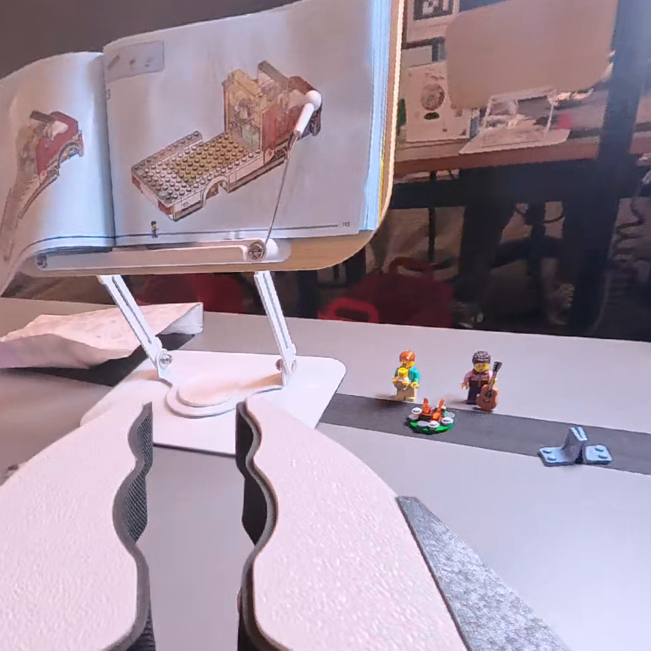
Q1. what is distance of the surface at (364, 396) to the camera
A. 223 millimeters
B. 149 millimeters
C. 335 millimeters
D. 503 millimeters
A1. D

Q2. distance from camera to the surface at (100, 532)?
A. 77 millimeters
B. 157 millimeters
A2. A

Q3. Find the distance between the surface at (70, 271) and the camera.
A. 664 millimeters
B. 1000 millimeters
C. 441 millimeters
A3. C

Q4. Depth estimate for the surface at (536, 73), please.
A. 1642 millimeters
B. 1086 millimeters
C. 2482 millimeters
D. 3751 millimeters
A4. A

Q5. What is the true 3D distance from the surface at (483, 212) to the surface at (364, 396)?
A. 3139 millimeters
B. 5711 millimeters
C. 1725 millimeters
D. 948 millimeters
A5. C

